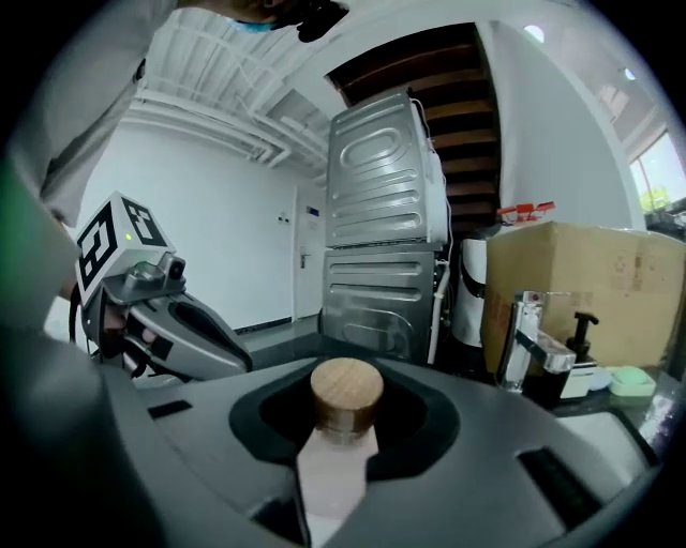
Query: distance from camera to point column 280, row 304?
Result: 218.0cm
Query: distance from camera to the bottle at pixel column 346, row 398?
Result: 6.3cm
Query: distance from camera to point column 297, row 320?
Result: 242.9cm
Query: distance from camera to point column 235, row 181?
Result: 153.2cm
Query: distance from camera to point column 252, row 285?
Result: 183.7cm
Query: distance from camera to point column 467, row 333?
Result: 92.3cm
